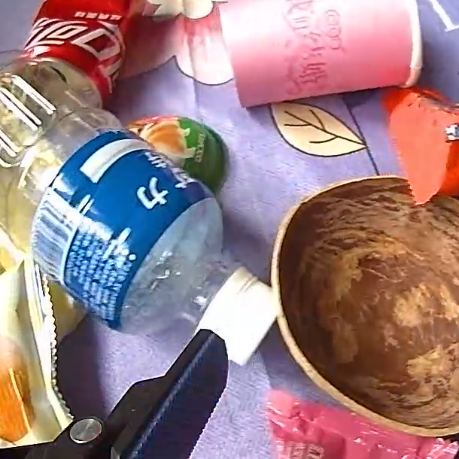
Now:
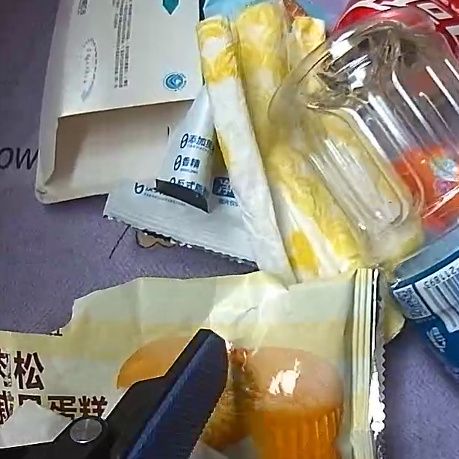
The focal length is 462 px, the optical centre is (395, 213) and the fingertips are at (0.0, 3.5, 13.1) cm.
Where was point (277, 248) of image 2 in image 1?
out of view
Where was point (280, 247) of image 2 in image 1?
out of view
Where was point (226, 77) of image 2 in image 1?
out of view
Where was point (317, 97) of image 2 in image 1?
out of view
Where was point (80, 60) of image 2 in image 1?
out of view
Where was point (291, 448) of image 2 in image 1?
[2, 408]
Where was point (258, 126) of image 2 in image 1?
out of view
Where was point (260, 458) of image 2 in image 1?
out of view
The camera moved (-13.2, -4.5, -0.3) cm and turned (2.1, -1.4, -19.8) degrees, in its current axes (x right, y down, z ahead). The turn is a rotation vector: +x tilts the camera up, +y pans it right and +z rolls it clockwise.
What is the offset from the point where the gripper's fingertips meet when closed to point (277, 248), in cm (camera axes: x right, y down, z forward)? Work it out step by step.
Match in image 1: out of view, so can't triangulate
Depth ≈ 14.3 cm
Right of the camera = (x - centre x) × depth / focal length = (277 - 395) × 14.3 / 462 = -3.7 cm
Down from the camera = (y - centre y) × depth / focal length = (248 - 213) × 14.3 / 462 = 1.1 cm
From the fingertips = (right, down, depth) - fingertips = (-3.7, 1.1, 14.3) - (0.0, 3.5, 13.1) = (-3.7, -2.4, 1.2) cm
Between the fingers? no
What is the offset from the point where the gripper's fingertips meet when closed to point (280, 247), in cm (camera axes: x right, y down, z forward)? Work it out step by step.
Match in image 1: out of view, so can't triangulate
Depth ≈ 14.3 cm
Right of the camera = (x - centre x) × depth / focal length = (280 - 395) × 14.3 / 462 = -3.6 cm
Down from the camera = (y - centre y) × depth / focal length = (247 - 213) × 14.3 / 462 = 1.1 cm
From the fingertips = (right, down, depth) - fingertips = (-3.6, 1.1, 14.3) - (0.0, 3.5, 13.1) = (-3.6, -2.4, 1.2) cm
Between the fingers? no
